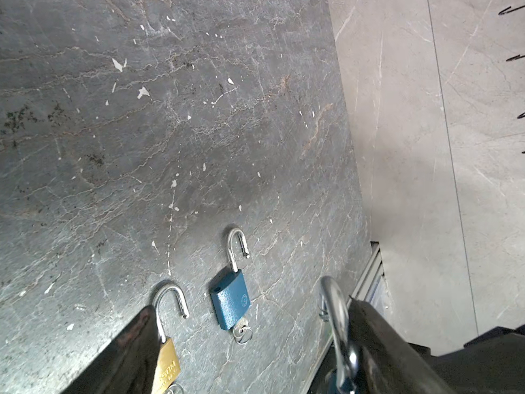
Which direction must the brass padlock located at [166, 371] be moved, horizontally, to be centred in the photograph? Right
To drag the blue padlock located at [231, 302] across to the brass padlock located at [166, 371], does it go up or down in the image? Down
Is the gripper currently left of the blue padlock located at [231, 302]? No
